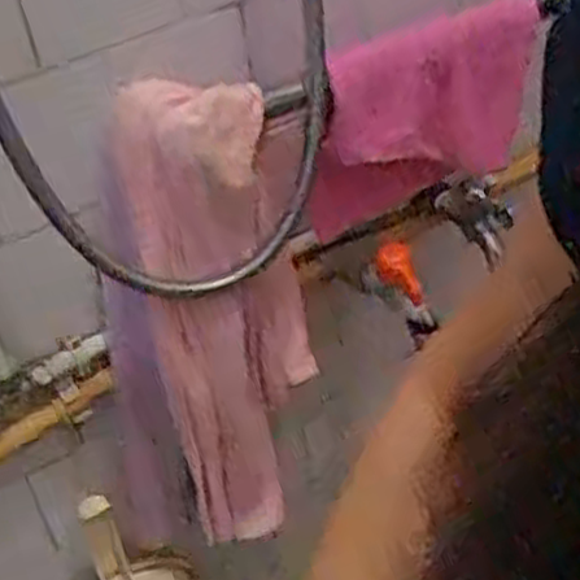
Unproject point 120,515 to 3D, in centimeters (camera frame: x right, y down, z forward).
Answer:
(-15.1, 20.0, 85.2)

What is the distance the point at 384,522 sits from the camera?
44.8 cm

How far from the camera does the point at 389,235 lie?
84.0 centimetres

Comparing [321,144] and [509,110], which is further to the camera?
[509,110]

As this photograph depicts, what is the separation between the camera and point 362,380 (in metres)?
0.936

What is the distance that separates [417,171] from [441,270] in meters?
0.154

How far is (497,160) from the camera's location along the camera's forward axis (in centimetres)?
81.3

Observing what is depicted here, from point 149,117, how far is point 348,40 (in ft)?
0.459

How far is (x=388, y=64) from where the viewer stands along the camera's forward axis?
2.195 feet

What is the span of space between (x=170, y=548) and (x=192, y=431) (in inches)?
6.75

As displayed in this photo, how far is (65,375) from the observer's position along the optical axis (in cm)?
75.1

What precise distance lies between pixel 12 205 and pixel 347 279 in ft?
0.918

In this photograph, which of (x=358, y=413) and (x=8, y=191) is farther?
(x=358, y=413)

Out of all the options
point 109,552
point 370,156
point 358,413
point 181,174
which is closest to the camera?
point 181,174

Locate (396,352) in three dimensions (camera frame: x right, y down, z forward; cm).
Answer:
(10.2, 5.9, 92.1)

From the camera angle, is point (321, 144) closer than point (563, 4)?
Yes

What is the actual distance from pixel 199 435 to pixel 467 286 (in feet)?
0.978

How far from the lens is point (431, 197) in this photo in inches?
32.36

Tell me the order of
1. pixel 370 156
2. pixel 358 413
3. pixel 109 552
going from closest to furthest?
pixel 370 156 → pixel 109 552 → pixel 358 413

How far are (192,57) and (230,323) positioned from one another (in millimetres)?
202

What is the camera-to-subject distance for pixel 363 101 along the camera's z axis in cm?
67.1

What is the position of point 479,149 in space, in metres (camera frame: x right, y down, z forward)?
(0.153, -0.113, 0.789)

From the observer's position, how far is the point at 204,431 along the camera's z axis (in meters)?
0.787
